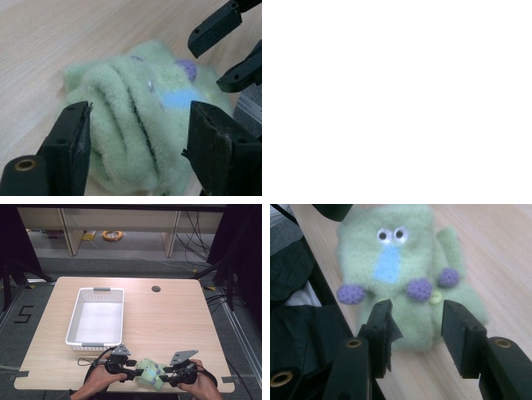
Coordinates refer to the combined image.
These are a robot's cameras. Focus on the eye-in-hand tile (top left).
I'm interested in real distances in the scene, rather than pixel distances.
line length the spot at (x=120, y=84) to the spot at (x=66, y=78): 4.4 cm
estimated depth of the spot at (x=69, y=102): 15.5 cm
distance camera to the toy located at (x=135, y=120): 14.1 cm
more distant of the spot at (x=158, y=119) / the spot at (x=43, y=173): the spot at (x=158, y=119)
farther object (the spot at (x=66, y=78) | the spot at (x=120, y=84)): the spot at (x=66, y=78)
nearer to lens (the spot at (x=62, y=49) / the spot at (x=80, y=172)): the spot at (x=80, y=172)
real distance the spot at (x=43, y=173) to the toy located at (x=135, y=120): 8.2 cm
